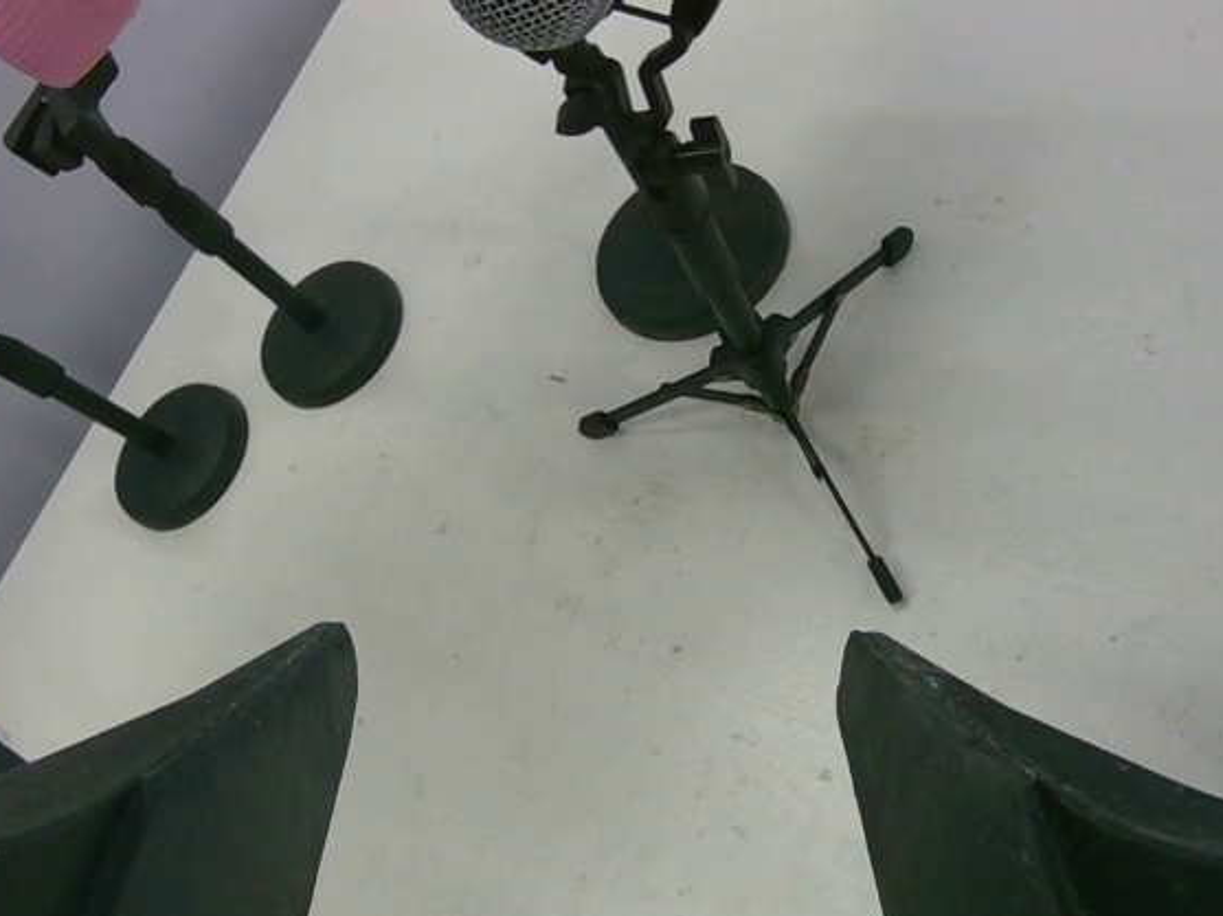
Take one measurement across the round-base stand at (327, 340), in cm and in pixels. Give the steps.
Actual size ≈ 10.8 cm
Edge pixels: (281, 397), (384, 273)
Size in pixels = √((384 - 281)² + (397 - 273)²) = 161 px
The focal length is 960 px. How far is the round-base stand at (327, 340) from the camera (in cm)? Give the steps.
Distance from the camera = focal length × actual size / size in pixels = 960 × 10.8 / 161 = 64.4 cm
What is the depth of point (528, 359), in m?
0.578
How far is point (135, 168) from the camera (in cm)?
50.3
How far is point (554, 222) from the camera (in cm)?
61.4
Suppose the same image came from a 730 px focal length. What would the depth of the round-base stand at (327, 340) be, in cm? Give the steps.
Distance from the camera = focal length × actual size / size in pixels = 730 × 10.8 / 161 = 49.0 cm
